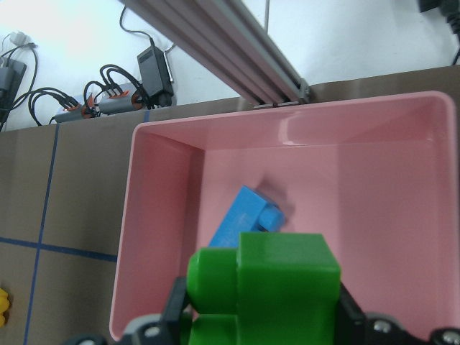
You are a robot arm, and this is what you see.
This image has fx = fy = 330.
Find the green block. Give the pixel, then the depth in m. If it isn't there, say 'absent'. [266, 288], 0.114 m
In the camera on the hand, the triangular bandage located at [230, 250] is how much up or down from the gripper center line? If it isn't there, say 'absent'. absent
